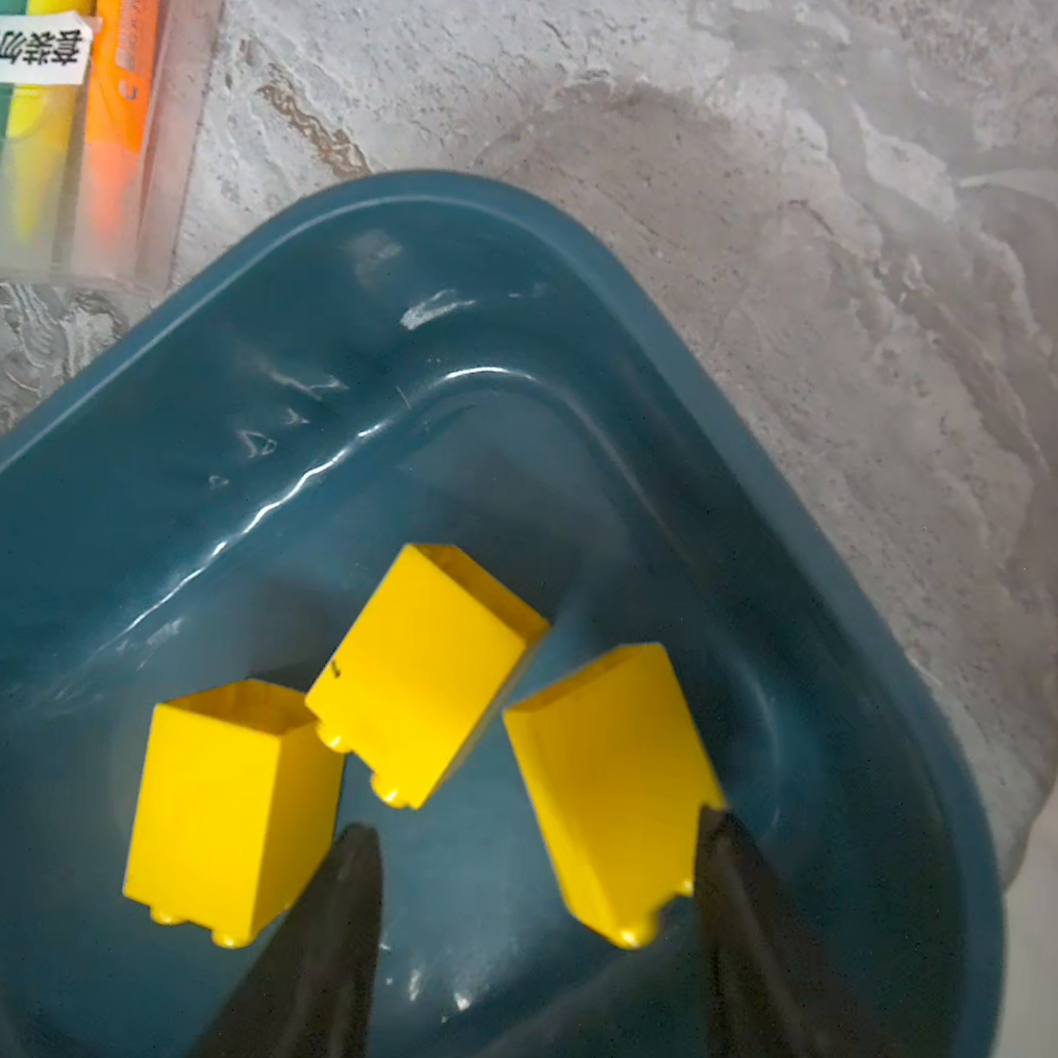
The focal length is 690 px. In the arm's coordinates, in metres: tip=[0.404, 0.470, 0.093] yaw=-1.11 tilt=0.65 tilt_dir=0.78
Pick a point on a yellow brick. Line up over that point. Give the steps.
Yellow brick: pixel (604, 788)
Where the gripper would land: (563, 781)
Error right in the picture ≈ 0.007 m
Error up in the picture ≈ -0.001 m
Picture right, in the arm's axes = (cos(yaw), sin(yaw)) = (cos(-1.11), sin(-1.11)) = (0.445, -0.896)
Picture up, in the arm's axes = (-sin(yaw), cos(yaw)) = (0.896, 0.445)
Move = error right × picture right + error up × picture up = 0.007 × (0.445, -0.896) + (-0.001) × (0.896, 0.445) = (0.002, -0.007) m
Goal = tip + move = (0.404, 0.470) + (0.002, -0.007) = (0.406, 0.463) m
Length of the move = √(0.002² + (-0.007)²) = 0.007 m
Lined up to begin with (within 0.02 m)? 0.007 < 0.02, so yes
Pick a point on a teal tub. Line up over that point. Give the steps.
Teal tub: pixel (7, 518)
Where the gripper would land: (563, 781)
Error right in the picture ≈ -0.109 m
Error up in the picture ≈ 0.046 m
Picture right, in the arm's axes = (cos(yaw), sin(yaw)) = (cos(-1.11), sin(-1.11)) = (0.445, -0.896)
Picture up, in the arm's axes = (-sin(yaw), cos(yaw)) = (0.896, 0.445)
Move = error right × picture right + error up × picture up = -0.109 × (0.445, -0.896) + 0.046 × (0.896, 0.445) = (-0.007, 0.118) m
Goal = tip + move = (0.404, 0.470) + (-0.007, 0.118) = (0.397, 0.588) m
Length of the move = √((-0.007)² + 0.118²) = 0.118 m
Lined up to begin with (within 0.02 m)? 0.118 ≥ 0.02, so no
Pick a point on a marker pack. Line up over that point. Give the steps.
Marker pack: pixel (40, 65)
Where the gripper would land: (563, 781)
Error right in the picture ≈ -0.154 m
Error up in the picture ≈ 0.173 m
Picture right, in the arm's axes = (cos(yaw), sin(yaw)) = (cos(-1.11), sin(-1.11)) = (0.445, -0.896)
Picture up, in the arm's axes = (-sin(yaw), cos(yaw)) = (0.896, 0.445)
Move = error right × picture right + error up × picture up = -0.154 × (0.445, -0.896) + 0.173 × (0.896, 0.445) = (0.086, 0.215) m
Goal = tip + move = (0.404, 0.470) + (0.086, 0.215) = (0.490, 0.685) m
Length of the move = √(0.086² + 0.215²) = 0.232 m
Lined up to begin with (within 0.02 m)? 0.232 ≥ 0.02, so no
